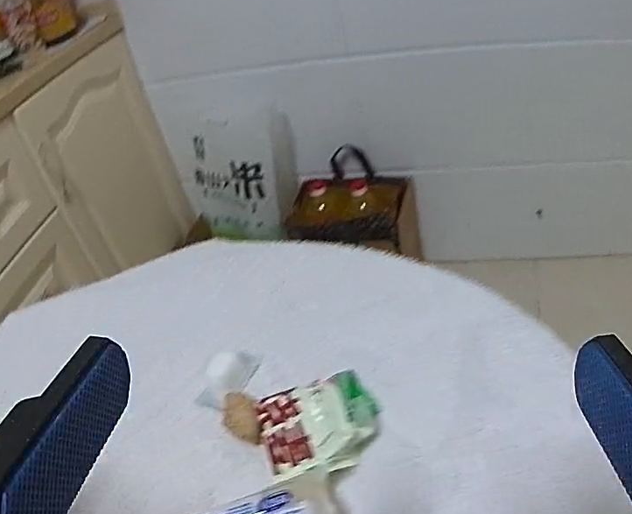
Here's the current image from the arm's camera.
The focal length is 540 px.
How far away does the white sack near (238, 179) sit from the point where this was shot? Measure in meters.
1.189 m
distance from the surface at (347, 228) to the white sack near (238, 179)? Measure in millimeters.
270 mm
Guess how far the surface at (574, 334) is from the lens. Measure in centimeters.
111.5 cm
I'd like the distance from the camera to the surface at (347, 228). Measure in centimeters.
113.5 cm
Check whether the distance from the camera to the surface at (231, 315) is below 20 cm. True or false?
false
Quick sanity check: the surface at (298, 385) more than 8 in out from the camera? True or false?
true
